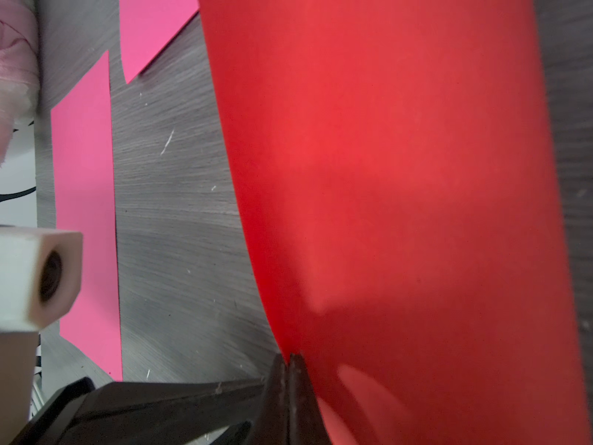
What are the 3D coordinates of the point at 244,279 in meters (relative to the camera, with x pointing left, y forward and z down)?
(0.028, 0.135, 0.029)

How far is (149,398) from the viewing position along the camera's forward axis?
0.106m

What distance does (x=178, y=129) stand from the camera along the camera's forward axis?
165 mm

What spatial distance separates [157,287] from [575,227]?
0.221 metres

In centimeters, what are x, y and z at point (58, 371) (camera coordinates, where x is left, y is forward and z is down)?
(36.7, 37.7, 21.4)

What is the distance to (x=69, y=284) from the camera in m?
0.090

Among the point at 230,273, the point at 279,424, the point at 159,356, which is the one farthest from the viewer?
the point at 159,356

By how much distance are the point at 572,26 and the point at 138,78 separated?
239 mm

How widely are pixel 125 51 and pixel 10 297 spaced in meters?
0.189

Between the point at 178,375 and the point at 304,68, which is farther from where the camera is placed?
the point at 178,375

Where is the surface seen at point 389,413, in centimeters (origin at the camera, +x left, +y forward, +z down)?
(-3.0, 7.9, 5.7)

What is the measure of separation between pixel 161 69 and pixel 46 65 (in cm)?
33.4

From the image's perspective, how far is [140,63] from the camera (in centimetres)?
17.8

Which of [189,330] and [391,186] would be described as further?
[189,330]

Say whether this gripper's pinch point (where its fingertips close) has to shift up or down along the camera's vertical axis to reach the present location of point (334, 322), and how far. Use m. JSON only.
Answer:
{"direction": "up", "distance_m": 0.018}

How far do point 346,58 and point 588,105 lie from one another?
0.062 m

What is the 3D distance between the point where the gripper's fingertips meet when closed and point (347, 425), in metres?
0.025

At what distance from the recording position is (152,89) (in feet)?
0.596

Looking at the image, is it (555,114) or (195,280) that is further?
(195,280)

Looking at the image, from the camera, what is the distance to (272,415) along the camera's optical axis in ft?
0.219

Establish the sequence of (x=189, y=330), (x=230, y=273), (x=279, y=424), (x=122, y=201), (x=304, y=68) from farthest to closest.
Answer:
(x=122, y=201), (x=189, y=330), (x=230, y=273), (x=304, y=68), (x=279, y=424)

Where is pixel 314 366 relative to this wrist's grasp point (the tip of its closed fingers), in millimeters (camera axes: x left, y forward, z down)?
(-7, 1, 0)

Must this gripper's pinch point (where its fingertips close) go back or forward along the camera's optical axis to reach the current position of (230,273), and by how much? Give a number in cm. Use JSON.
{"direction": "forward", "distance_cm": 4.6}

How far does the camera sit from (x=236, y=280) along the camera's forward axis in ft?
0.454

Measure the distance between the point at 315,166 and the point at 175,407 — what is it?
0.356 ft

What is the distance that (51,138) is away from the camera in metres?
0.349

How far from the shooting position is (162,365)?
0.188m
